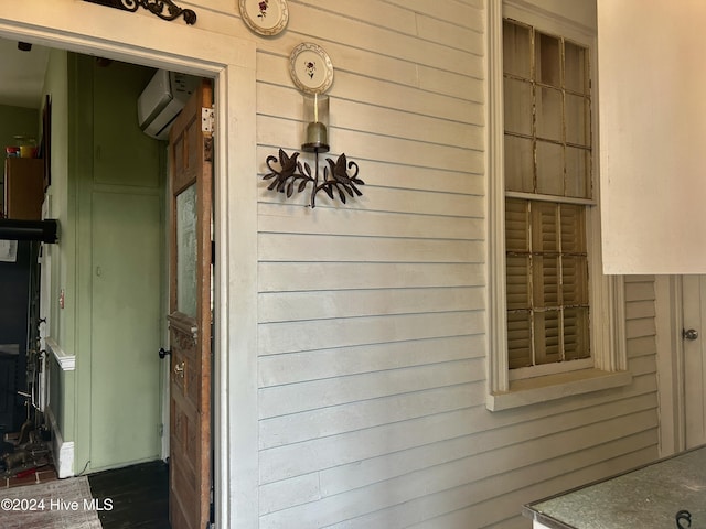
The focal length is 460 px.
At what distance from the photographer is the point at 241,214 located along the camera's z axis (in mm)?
1676

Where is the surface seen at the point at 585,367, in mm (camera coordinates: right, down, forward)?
(1421, 631, 2830)

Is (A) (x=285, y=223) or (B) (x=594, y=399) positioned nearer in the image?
(A) (x=285, y=223)

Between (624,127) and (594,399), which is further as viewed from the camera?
(594,399)

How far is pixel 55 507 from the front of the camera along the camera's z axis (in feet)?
9.30

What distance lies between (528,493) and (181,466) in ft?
5.83

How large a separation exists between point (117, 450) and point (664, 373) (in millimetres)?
3870

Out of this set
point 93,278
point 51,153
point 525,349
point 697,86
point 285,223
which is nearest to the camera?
point 697,86

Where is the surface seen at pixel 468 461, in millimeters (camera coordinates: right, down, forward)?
(560, 957, 2246)

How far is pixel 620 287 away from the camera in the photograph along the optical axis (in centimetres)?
288

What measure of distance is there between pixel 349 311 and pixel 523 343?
1190mm

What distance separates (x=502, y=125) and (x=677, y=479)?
1.74m

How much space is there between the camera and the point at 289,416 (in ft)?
5.80

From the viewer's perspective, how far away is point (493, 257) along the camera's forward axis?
2.34 m

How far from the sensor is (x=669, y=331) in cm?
306

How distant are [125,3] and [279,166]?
0.71 metres

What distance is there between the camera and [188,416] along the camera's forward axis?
6.86 feet

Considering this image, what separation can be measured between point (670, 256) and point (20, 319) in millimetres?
5746

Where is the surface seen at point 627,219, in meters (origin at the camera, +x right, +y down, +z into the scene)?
(0.70, -0.11, 1.19)

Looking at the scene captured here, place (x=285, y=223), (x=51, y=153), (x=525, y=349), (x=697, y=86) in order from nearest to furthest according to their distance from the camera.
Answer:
1. (x=697, y=86)
2. (x=285, y=223)
3. (x=525, y=349)
4. (x=51, y=153)

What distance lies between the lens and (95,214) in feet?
10.9

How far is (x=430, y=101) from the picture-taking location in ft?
7.16

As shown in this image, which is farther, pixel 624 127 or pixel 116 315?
pixel 116 315
